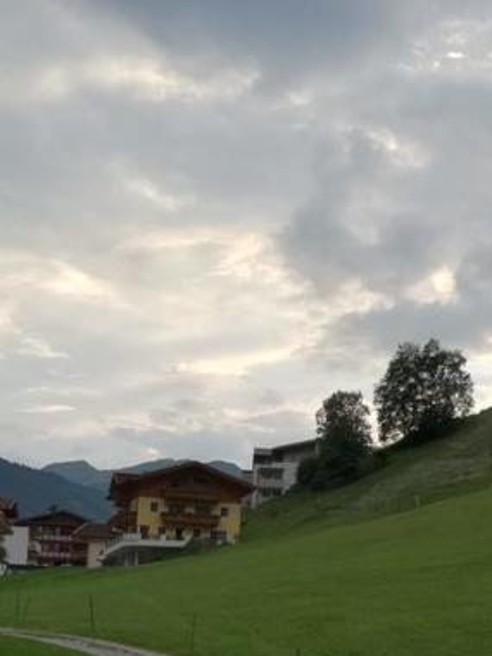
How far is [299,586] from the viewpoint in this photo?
2176 inches

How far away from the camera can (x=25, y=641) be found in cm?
3935

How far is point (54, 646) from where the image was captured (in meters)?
37.9

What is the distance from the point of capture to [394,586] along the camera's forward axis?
5081 cm

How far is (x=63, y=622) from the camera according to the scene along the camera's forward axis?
51.9 m

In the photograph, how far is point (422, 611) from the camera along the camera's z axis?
4312 centimetres

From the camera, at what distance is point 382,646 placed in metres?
38.1

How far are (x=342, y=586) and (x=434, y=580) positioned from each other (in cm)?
492

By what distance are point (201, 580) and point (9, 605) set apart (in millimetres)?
11748

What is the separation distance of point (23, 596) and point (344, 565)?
23.5 metres

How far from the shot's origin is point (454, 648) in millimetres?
36519

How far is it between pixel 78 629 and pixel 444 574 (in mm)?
18085

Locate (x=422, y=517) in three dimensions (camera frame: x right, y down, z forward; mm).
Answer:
(12811, 13857, 77335)

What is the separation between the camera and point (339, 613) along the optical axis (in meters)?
45.0

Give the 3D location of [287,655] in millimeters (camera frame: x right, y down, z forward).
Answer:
(1465, 11955, 38319)

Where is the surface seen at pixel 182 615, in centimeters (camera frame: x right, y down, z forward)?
(-306, 1364, 5026)
